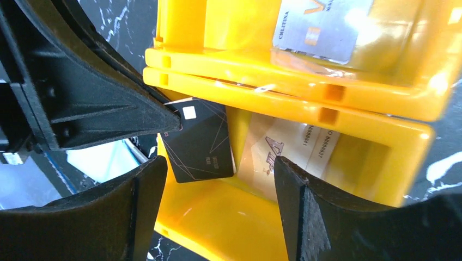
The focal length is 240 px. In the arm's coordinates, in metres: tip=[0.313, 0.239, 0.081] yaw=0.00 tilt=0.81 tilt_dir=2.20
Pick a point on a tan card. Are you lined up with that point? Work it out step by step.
Tan card: at (289, 147)
Spot straight below the gripper: (257, 139)
Offset right in the picture ≈ 0.027 m
Offset up in the picture ≈ -0.003 m
Picture right, in the arm's axes = (cos(yaw), sin(yaw)) = (cos(0.00), sin(0.00)) = (1.000, 0.000)
Picture up, in the arm's axes = (-sin(yaw), cos(yaw)) = (0.000, 1.000)
Move = offset right × picture right + offset up × picture up = 0.027 × (1.000, 0.000) + (-0.003) × (0.000, 1.000) = (0.027, -0.003) m
Goal = tip + move = (0.313, 0.239) + (0.027, -0.003) = (0.340, 0.236) m
Distance to move = √(0.027² + (-0.003)²) = 0.027 m
Lined up (within 0.02 m)? 0.027 ≥ 0.02, so no
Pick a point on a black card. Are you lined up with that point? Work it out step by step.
Black card: at (199, 141)
Spot straight below the gripper: (257, 139)
Offset right in the picture ≈ -0.037 m
Offset up in the picture ≈ 0.000 m
Picture right, in the arm's axes = (cos(yaw), sin(yaw)) = (cos(0.00), sin(0.00)) = (1.000, 0.000)
Picture up, in the arm's axes = (-sin(yaw), cos(yaw)) = (0.000, 1.000)
Move = offset right × picture right + offset up × picture up = -0.037 × (1.000, 0.000) + 0.000 × (0.000, 1.000) = (-0.037, 0.000) m
Goal = tip + move = (0.313, 0.239) + (-0.037, 0.000) = (0.276, 0.239) m
Distance to move = √((-0.037)² + 0.000²) = 0.037 m
Lined up (within 0.02 m)? 0.037 ≥ 0.02, so no
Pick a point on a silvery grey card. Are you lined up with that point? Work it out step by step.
Silvery grey card: at (321, 27)
Spot straight below the gripper: (257, 139)
Offset right in the picture ≈ 0.045 m
Offset up in the picture ≈ 0.083 m
Picture right, in the arm's axes = (cos(yaw), sin(yaw)) = (cos(0.00), sin(0.00)) = (1.000, 0.000)
Picture up, in the arm's axes = (-sin(yaw), cos(yaw)) = (0.000, 1.000)
Move = offset right × picture right + offset up × picture up = 0.045 × (1.000, 0.000) + 0.083 × (0.000, 1.000) = (0.045, 0.083) m
Goal = tip + move = (0.313, 0.239) + (0.045, 0.083) = (0.358, 0.322) m
Distance to move = √(0.045² + 0.083²) = 0.094 m
Lined up (within 0.02 m)? 0.094 ≥ 0.02, so no
